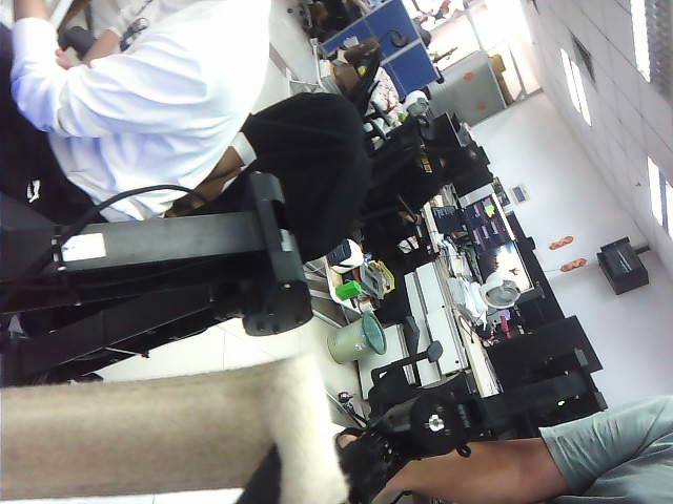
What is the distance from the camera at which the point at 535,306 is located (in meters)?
3.306

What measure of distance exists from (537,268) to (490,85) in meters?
3.250

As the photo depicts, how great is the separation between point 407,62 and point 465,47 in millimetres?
1585

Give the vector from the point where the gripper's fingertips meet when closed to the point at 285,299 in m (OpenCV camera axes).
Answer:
(-0.032, -0.006, 0.234)

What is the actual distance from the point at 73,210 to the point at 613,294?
5528mm

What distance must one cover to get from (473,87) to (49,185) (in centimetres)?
563.5

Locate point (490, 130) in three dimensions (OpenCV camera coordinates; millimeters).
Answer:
(1803, -1528, 5953)

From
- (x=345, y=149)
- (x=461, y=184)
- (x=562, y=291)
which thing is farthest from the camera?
(x=562, y=291)

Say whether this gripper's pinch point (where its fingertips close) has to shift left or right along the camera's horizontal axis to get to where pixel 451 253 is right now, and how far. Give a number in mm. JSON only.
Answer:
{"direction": "right", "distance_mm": 743}

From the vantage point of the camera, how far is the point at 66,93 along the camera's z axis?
2.355 ft

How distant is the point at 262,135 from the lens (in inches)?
41.18

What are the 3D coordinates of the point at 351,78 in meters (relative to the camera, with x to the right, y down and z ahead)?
(0.047, -1.326, 3.614)

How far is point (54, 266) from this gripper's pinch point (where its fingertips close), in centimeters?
24.5

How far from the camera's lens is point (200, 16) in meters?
0.790

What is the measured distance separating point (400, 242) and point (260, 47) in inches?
102.39

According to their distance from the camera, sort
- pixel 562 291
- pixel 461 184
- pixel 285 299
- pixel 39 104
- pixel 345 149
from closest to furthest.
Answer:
pixel 285 299 → pixel 39 104 → pixel 345 149 → pixel 461 184 → pixel 562 291

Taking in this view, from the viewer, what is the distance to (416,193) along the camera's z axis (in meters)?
3.377

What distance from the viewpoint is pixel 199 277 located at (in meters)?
0.321

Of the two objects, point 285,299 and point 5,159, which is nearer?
point 285,299

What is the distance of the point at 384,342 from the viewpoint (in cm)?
283.3

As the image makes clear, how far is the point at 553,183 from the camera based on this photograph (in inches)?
223.96

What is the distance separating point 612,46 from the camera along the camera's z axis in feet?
13.089

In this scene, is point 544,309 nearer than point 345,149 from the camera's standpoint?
No

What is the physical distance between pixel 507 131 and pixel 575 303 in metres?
2.213

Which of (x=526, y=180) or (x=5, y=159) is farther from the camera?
(x=526, y=180)

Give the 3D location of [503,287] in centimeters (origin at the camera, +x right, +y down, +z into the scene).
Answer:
(101.1, 21.8, 306.8)

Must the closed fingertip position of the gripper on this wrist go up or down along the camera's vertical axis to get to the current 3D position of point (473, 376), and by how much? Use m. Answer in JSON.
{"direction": "down", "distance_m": 0.621}
